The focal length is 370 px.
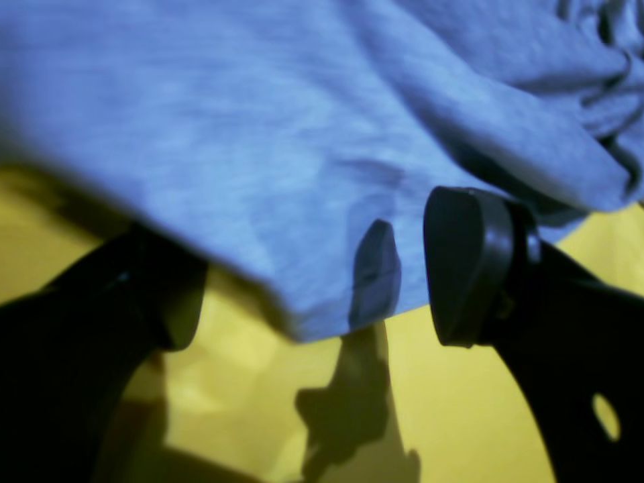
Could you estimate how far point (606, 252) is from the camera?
24.9 centimetres

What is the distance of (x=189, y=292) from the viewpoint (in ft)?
0.287

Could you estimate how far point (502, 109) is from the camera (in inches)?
6.41

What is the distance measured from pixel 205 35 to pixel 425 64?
83 mm

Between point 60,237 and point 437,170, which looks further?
point 437,170

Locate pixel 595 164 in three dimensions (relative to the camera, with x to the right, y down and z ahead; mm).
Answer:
(147, -41, 193)

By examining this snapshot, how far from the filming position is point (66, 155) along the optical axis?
9.1 centimetres

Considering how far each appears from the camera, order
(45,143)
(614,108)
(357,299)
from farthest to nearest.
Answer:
(614,108)
(357,299)
(45,143)

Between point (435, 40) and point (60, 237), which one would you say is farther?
point (435, 40)

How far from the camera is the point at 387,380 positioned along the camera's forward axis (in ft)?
0.427

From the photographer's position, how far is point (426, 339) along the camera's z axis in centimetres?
14.2

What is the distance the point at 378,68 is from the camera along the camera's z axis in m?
0.141

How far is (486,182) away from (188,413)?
0.163m

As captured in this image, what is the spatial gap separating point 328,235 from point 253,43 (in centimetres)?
6.8

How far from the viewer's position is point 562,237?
0.715 feet

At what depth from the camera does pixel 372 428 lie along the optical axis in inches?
4.87

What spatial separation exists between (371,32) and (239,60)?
5.3 cm

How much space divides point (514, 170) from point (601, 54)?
0.097 meters

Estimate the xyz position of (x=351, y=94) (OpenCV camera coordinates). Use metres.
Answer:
(0.011, -0.055, 0.137)

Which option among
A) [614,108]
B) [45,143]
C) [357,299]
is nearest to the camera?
[45,143]

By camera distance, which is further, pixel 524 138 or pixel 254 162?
pixel 524 138

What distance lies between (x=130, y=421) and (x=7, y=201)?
64mm

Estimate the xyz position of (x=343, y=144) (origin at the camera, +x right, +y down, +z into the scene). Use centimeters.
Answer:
(0.8, -3.6, 13.6)
